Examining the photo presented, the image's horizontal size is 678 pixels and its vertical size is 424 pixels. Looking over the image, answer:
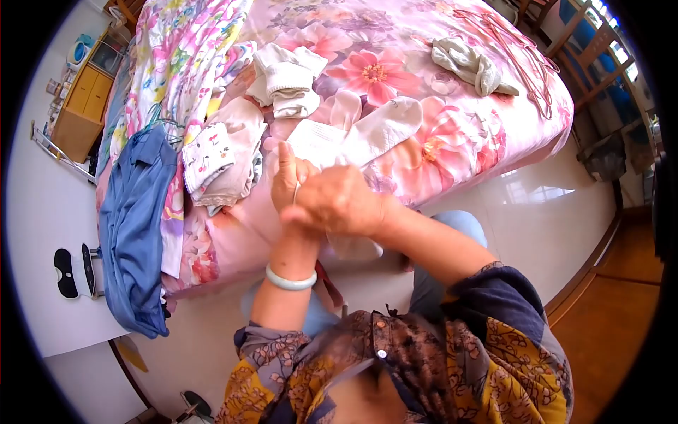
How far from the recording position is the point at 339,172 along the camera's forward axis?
0.25 meters

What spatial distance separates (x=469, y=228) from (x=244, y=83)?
22.21 inches

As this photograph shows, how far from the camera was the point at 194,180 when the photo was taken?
0.31m

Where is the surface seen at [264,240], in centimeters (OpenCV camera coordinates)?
(-12.5, 5.8, 35.5)

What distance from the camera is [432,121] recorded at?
32.4cm

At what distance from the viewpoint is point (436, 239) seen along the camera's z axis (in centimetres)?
26.3

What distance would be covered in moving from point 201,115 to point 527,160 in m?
1.00

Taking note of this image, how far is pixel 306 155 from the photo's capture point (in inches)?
14.12

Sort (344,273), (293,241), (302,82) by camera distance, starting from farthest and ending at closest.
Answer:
(344,273) > (302,82) > (293,241)

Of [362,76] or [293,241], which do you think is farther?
[362,76]

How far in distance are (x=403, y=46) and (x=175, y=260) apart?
0.69 meters

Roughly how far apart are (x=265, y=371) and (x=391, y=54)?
59.2 cm

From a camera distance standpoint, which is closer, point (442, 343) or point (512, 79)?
point (442, 343)

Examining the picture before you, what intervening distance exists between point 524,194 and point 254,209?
2.89 m

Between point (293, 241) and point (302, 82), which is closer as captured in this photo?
point (293, 241)

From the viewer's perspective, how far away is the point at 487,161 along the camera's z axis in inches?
12.65

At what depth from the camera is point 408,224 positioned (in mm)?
271

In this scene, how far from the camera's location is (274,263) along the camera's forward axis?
29.4 centimetres

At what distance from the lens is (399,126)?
32.2cm

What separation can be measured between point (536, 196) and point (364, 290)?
239.7 centimetres

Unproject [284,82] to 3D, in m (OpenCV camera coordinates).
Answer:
(-0.095, -0.226, 0.339)

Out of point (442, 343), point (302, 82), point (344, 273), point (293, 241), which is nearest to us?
point (442, 343)

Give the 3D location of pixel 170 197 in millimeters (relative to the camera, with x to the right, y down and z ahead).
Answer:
(-348, -21, 355)
